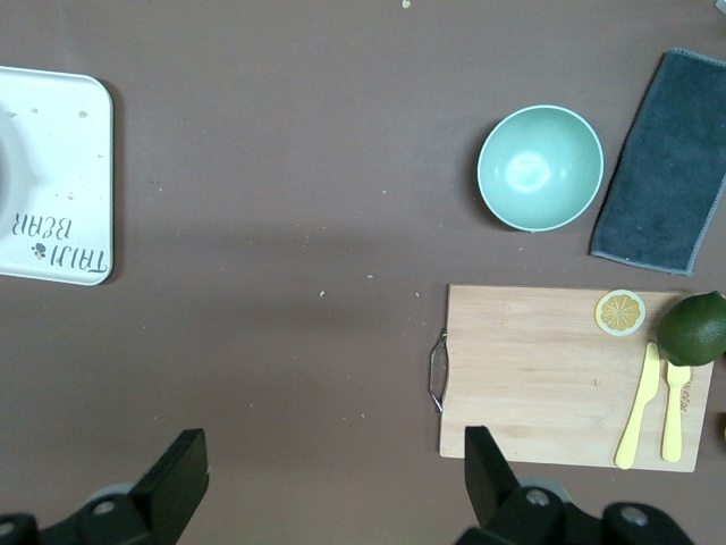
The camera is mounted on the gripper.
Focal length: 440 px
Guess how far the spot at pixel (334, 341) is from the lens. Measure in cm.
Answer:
58.2 centimetres
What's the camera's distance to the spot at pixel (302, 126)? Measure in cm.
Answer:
53.4 centimetres
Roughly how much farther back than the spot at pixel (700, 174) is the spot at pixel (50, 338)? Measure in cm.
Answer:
11.2 centimetres
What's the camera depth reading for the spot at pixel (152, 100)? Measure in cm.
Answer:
54.4 centimetres
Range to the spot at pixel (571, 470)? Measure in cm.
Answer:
58.4 centimetres
